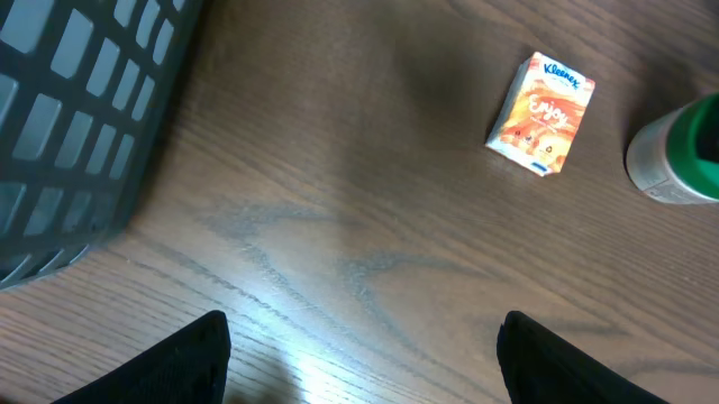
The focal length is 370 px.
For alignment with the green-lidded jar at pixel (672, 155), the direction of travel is right.
